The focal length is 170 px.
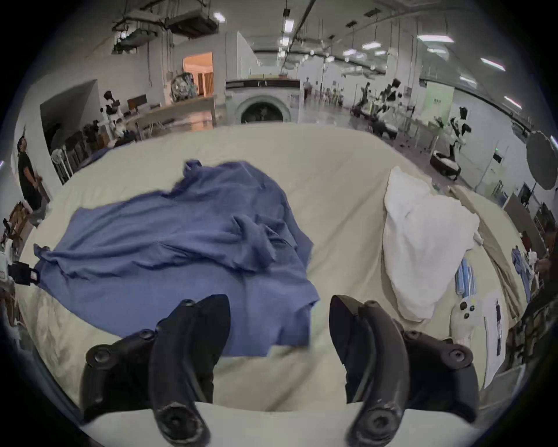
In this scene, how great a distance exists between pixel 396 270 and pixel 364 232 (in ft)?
0.292

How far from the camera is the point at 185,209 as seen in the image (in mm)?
269

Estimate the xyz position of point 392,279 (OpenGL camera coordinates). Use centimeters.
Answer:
(14.8, -7.3, -17.5)

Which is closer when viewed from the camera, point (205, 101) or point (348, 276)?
point (348, 276)

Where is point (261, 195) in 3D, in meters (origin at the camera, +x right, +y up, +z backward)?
(-0.031, 0.050, -0.289)

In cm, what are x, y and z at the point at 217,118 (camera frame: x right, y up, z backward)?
(-51.4, 87.8, -114.5)

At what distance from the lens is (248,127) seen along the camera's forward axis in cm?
67.0

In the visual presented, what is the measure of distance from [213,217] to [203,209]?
3.4cm

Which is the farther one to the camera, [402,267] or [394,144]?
[394,144]

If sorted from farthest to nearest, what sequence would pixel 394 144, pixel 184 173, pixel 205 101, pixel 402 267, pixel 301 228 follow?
pixel 394 144 > pixel 205 101 > pixel 184 173 > pixel 301 228 > pixel 402 267

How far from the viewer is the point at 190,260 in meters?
0.196

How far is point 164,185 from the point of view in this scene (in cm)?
34.0

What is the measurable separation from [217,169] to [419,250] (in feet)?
1.293

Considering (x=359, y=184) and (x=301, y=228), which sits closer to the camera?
(x=301, y=228)

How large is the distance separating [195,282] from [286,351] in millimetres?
136

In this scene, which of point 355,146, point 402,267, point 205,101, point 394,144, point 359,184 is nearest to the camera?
point 402,267

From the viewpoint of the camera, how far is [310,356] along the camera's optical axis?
13.9cm

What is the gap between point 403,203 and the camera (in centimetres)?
29.4

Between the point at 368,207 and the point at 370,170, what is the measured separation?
0.592ft

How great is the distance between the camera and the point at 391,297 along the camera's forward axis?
0.578ft

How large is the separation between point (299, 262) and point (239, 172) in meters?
0.215

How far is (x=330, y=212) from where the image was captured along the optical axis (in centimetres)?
28.5

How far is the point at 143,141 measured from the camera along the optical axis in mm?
701
